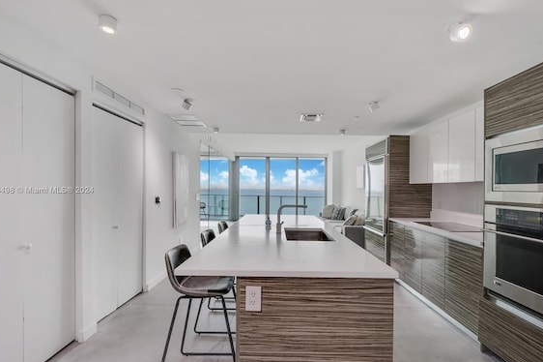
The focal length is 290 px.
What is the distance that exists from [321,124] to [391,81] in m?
1.85

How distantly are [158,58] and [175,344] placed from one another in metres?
2.38

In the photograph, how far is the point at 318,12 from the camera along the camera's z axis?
66.9 inches

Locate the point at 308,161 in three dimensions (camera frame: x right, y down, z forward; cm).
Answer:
(133, -69, 1040)

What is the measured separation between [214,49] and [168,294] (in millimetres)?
2967

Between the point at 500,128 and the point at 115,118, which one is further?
the point at 115,118

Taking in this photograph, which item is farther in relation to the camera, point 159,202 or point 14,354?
point 159,202

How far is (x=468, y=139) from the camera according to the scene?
3026mm

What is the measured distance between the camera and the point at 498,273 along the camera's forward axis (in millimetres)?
2166

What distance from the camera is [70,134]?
2520 mm

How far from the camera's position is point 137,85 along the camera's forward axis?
9.87 feet

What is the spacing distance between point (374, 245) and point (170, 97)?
3786 mm

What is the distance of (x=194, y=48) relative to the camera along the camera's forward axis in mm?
2169

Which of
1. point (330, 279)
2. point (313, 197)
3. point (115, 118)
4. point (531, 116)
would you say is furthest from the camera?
point (313, 197)

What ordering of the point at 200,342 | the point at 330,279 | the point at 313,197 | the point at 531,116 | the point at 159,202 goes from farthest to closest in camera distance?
the point at 313,197
the point at 159,202
the point at 200,342
the point at 531,116
the point at 330,279

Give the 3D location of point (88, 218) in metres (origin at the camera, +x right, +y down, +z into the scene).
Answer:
(-1.62, 0.33, 2.64)

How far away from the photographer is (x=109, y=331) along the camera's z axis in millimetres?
2749

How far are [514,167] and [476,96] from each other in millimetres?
1407

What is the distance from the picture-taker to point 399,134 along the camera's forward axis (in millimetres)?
5221

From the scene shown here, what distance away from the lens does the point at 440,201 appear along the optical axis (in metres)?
4.12

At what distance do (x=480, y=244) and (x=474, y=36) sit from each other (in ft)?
5.31

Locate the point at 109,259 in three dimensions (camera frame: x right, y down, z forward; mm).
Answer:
(-1674, 820, 3059)

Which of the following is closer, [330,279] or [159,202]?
[330,279]
